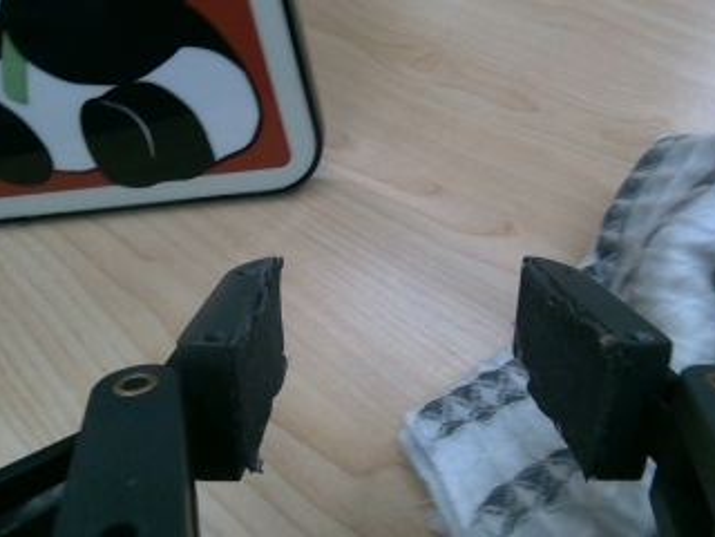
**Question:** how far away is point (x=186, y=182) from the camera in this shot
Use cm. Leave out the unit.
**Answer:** 20.8

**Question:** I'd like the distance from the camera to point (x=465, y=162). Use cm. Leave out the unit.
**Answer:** 20.5

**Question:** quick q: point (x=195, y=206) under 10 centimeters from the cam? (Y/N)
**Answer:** N.

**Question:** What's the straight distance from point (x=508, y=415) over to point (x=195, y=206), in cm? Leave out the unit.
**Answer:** 15.7

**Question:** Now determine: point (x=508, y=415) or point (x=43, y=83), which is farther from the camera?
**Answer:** point (x=43, y=83)

